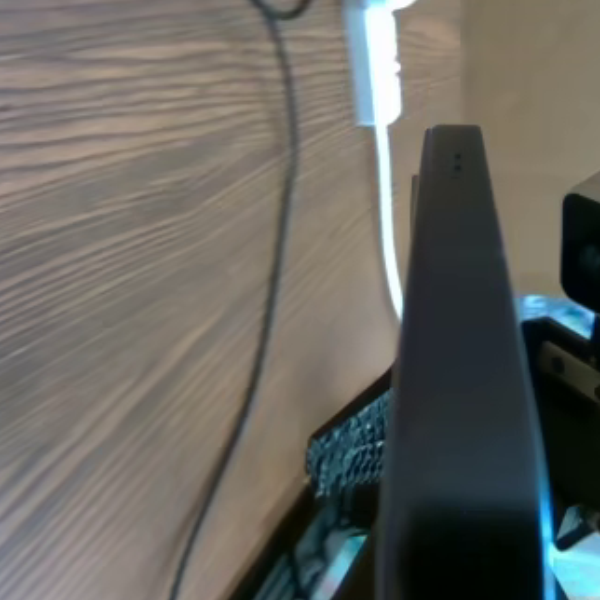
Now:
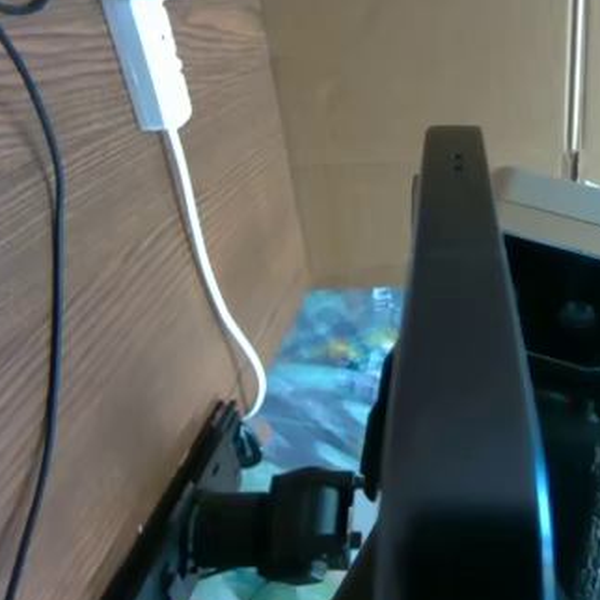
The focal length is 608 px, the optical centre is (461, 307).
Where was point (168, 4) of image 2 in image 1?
[396, 14]
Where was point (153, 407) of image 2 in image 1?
[332, 374]
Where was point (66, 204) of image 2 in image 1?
[295, 183]
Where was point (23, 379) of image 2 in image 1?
[245, 330]
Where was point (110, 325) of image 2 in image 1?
[311, 295]
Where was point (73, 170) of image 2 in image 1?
[303, 155]
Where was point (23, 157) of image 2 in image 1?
[270, 141]
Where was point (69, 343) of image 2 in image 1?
[280, 306]
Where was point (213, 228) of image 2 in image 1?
[398, 219]
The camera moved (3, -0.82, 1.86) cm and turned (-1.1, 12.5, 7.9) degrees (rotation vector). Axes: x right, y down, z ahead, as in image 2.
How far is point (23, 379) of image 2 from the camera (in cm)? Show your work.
Match in image 1: (245, 330)
Lens distortion: too large to triangulate
Estimated depth: about 37.1 cm
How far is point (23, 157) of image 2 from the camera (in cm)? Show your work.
Match in image 1: (270, 141)
Lens distortion: too large to triangulate
Estimated depth: about 37.8 cm
